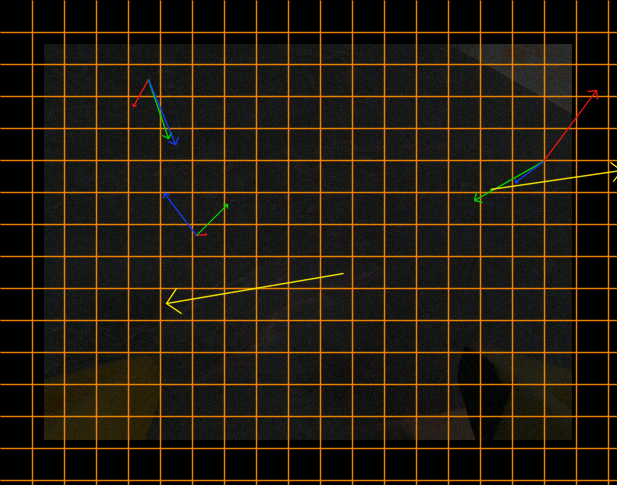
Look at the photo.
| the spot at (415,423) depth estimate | 8.6 inches |
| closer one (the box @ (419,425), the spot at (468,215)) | the box @ (419,425) |
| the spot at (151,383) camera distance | 3.3 inches |
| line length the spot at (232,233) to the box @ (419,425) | 7.1 inches |
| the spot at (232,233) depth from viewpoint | 7.3 inches |
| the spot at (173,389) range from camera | 6.2 inches |
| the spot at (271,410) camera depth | 7.0 inches |
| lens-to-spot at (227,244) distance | 7.2 inches |
